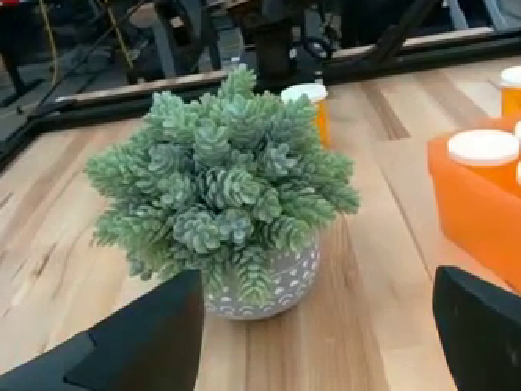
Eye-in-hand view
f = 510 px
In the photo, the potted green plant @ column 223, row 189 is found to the left of the gripper.
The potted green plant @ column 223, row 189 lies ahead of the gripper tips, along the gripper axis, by 6 inches.
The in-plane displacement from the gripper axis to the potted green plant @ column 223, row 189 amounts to 1 inch to the left and 1 inch down.
